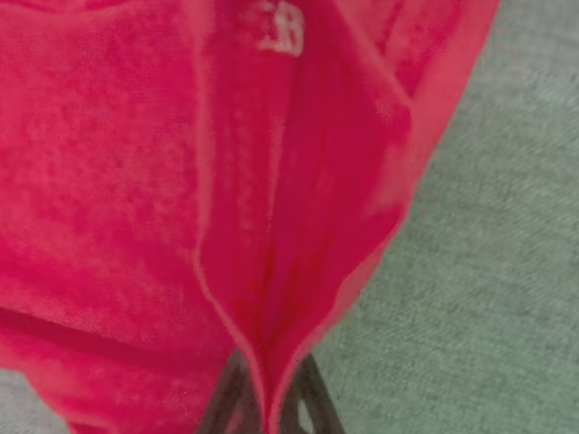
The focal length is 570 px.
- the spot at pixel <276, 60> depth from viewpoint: 10.2 centimeters
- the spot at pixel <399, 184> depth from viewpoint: 9.6 centimeters
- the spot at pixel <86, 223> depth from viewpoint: 11.2 centimeters
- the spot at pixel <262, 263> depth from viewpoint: 10.2 centimeters
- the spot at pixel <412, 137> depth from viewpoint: 9.7 centimeters
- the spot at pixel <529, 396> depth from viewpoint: 11.0 centimeters
